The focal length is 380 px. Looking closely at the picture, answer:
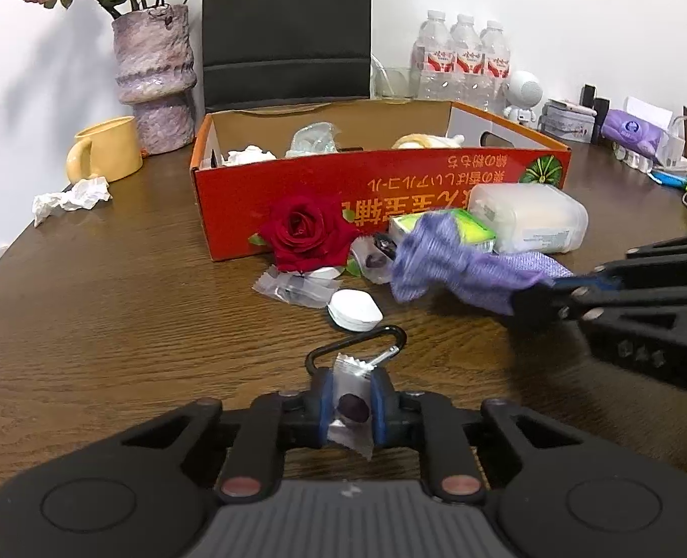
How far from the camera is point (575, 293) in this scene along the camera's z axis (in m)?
0.150

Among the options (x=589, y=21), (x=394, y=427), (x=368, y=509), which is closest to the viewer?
(x=368, y=509)

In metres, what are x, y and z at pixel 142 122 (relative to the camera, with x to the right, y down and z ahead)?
(-0.318, -0.247, 0.495)

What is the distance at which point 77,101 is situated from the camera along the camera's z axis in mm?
521

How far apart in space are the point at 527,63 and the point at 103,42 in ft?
2.797

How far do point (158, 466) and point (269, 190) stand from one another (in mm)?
205

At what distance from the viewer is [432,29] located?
0.557 m

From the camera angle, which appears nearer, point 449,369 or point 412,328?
point 449,369

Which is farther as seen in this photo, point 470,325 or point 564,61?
point 564,61

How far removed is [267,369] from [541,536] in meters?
0.159

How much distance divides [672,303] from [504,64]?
67.5 centimetres

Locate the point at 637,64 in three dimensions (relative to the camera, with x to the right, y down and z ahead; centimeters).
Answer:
(78.6, -58.6, 64.7)

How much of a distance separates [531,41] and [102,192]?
83.6cm

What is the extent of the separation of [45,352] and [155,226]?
0.165 meters

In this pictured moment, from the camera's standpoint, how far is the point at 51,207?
352mm

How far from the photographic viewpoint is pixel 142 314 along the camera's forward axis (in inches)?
8.55

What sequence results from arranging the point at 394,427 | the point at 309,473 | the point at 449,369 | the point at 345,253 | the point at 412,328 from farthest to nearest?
the point at 345,253 → the point at 412,328 → the point at 449,369 → the point at 309,473 → the point at 394,427

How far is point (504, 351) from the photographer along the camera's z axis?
19.2 cm

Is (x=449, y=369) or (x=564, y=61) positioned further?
(x=564, y=61)

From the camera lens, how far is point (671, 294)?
0.101 metres

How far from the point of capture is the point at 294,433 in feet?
0.296

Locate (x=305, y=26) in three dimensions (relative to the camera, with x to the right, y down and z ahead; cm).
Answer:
(-5.8, -37.3, 46.3)

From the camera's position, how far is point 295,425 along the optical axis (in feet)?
0.297
